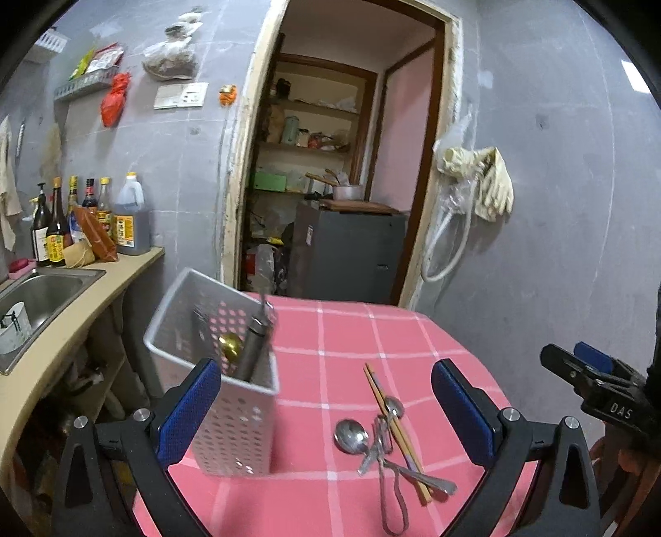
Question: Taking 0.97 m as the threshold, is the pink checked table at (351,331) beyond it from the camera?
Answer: no

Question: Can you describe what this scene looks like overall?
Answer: This is a kitchen with grey walls, a counter and sink on the left, and a table with a checked cloth holding a perforated basket and some loose utensils. An open doorway at the back leads to an area with shelves and a grey cabinet-like appliance. Black gripper parts with blue pads reach in from the bottom and right.

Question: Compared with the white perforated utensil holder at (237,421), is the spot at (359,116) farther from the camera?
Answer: yes

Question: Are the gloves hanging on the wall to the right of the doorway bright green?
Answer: No, they are cream-coloured.

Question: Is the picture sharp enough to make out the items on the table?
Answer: Yes, the tabletop items are clear and reasonably well lit.

